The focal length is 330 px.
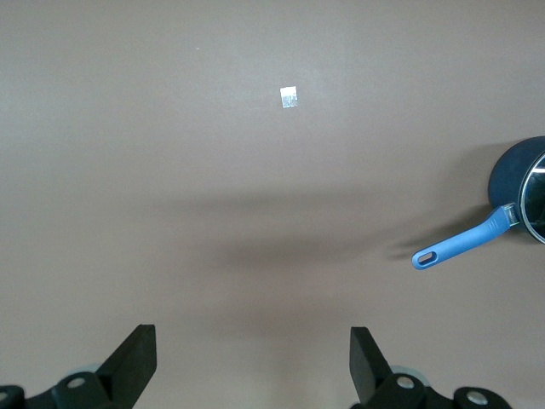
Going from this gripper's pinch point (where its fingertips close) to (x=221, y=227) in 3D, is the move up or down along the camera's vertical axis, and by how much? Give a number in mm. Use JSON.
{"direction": "up", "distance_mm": 28}

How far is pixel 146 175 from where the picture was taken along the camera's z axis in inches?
21.84

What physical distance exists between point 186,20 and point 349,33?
9.92 inches

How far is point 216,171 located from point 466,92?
421mm

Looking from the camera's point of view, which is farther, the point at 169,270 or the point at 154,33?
the point at 169,270

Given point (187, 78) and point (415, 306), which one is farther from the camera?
point (415, 306)

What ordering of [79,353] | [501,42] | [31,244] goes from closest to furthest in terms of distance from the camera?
[501,42] < [31,244] < [79,353]

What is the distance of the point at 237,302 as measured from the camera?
1.984 feet

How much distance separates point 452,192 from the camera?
556mm

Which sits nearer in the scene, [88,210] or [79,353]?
[88,210]

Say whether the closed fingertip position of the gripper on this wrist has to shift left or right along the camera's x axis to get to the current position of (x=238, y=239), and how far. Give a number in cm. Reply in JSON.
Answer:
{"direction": "left", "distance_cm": 5.3}

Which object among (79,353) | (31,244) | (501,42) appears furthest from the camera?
(79,353)

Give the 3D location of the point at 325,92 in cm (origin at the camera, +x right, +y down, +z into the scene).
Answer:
(8.0, -18.4, 52.3)

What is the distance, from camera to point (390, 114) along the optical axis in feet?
1.737

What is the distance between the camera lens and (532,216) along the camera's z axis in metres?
0.494

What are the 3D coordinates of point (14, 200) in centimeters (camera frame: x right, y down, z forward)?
(-45.4, -1.3, 56.9)

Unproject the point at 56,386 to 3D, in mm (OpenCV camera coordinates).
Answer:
(-67, 55, 101)

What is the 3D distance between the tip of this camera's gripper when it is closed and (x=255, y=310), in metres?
0.462

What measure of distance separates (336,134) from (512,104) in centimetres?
28.3

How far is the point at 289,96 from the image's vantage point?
525mm

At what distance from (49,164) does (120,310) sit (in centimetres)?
28.8

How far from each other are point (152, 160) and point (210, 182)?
104mm

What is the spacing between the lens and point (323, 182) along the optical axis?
21.83 inches

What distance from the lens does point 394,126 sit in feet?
1.750

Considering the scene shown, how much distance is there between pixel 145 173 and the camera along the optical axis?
0.554m

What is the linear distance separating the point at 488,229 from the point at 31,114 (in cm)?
73.6

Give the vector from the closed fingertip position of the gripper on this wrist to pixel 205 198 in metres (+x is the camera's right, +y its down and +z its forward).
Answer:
(-0.107, -0.079, 0.395)
